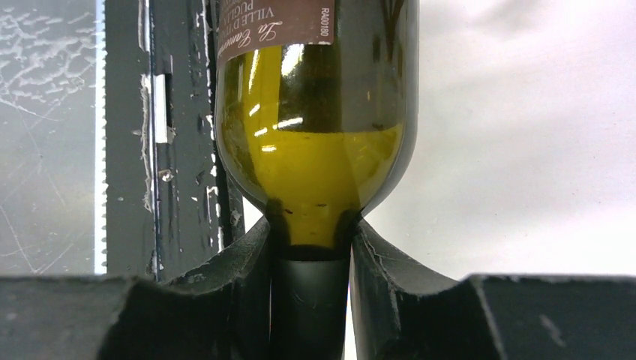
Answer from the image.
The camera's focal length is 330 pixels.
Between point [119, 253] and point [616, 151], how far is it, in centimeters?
38.8 centimeters.
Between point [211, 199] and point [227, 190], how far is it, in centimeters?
1.5 centimeters.
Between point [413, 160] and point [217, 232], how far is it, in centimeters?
16.8 centimeters.
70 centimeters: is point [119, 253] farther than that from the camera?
Nope.
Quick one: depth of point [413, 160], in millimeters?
242 millimeters.
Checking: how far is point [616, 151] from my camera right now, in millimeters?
213 millimeters.
